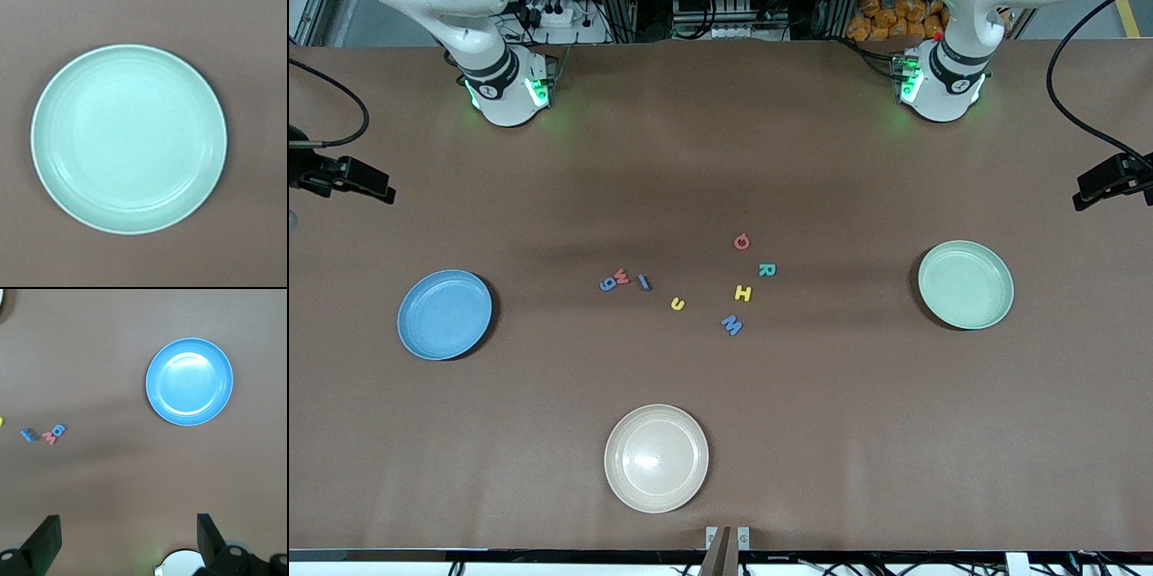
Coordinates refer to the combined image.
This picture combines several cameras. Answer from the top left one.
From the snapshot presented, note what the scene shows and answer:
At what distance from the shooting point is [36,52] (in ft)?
1.944

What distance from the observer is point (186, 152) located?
24.01 inches

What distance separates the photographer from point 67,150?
61.0 cm

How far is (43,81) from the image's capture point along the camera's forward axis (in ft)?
1.968

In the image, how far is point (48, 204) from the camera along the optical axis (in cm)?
63.2

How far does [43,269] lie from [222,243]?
0.202 metres

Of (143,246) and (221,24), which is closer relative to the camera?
(221,24)

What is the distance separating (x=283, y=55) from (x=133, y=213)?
22.9 centimetres

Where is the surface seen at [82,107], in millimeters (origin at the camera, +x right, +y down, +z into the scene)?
(-63, -37, 602)

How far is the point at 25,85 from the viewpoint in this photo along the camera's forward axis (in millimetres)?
601

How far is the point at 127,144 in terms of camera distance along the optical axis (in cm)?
61.1

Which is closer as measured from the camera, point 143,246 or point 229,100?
point 229,100

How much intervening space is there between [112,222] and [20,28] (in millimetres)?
222

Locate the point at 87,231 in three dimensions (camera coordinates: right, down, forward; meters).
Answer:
(-0.062, 0.096, 0.639)

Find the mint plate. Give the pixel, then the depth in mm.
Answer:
(127, 139), 609 mm

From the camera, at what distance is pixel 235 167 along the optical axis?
619 millimetres

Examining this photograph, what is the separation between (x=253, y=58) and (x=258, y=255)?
21.9 centimetres
